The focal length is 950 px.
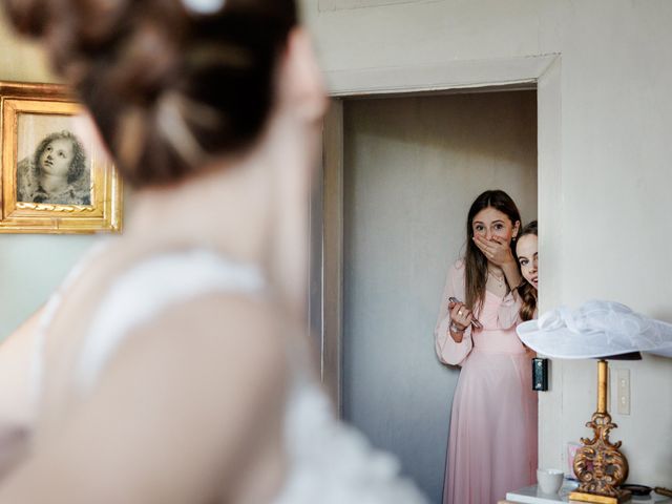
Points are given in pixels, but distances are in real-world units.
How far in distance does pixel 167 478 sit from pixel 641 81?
2.76m

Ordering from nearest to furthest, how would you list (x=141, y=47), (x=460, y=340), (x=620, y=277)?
(x=141, y=47), (x=620, y=277), (x=460, y=340)

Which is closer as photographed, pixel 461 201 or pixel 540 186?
pixel 540 186

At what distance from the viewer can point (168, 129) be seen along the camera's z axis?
346 mm

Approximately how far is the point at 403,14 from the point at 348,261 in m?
1.74

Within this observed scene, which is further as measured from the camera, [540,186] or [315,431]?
[540,186]

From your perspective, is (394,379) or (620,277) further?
(394,379)

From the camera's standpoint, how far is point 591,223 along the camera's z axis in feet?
9.37

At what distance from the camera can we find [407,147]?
4.77 metres

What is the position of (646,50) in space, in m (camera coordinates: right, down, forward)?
(0.92, -0.60, 2.82)

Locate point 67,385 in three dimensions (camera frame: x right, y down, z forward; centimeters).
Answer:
(-10, 5, 34)

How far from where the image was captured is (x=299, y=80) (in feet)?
1.24

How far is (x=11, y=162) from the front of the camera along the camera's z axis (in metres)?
3.14

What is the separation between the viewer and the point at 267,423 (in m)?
0.33

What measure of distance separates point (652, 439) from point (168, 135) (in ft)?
8.76

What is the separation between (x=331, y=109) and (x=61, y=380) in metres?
3.11

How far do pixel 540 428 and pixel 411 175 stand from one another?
2079 mm

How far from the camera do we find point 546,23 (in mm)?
2920

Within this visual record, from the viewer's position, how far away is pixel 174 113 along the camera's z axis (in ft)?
1.13

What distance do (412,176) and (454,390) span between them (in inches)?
42.7

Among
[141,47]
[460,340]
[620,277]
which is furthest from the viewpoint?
[460,340]

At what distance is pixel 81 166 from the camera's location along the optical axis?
3143mm

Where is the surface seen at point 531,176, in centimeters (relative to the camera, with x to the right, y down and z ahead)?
(97, -37, 473)
